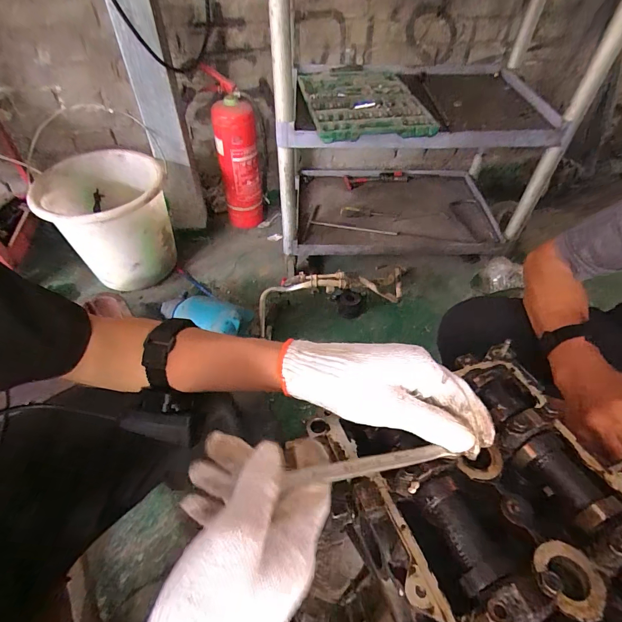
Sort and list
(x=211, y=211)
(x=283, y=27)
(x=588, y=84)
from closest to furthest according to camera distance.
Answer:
(x=283, y=27)
(x=588, y=84)
(x=211, y=211)

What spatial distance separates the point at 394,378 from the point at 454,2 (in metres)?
1.214

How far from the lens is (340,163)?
4.514ft

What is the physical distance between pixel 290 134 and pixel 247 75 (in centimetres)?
40.1

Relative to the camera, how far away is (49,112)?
108.2cm

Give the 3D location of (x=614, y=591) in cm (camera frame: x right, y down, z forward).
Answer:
(20.0, 18.5, 24.2)

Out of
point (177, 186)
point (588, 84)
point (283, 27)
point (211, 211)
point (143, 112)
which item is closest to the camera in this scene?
point (283, 27)

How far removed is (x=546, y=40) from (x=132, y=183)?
1.386m

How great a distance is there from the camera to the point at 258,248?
48.33 inches

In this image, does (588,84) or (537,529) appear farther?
(588,84)

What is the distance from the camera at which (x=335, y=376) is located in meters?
0.259

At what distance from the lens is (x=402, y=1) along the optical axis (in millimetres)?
943

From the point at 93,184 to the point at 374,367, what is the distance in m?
1.101

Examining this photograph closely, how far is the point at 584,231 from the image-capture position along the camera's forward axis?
0.497 meters

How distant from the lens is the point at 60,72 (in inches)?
39.69

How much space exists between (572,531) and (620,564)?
1.14 inches

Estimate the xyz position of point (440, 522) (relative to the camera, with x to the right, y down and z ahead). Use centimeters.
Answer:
(8.8, 14.4, 24.9)

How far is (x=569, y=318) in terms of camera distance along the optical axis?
46.7cm

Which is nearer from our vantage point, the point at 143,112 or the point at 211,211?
the point at 143,112

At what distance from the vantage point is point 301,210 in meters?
1.201

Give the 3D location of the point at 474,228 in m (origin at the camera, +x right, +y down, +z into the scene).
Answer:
(0.494, -0.249, 1.110)

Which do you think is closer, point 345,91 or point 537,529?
point 537,529

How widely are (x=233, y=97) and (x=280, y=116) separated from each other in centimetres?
30.7
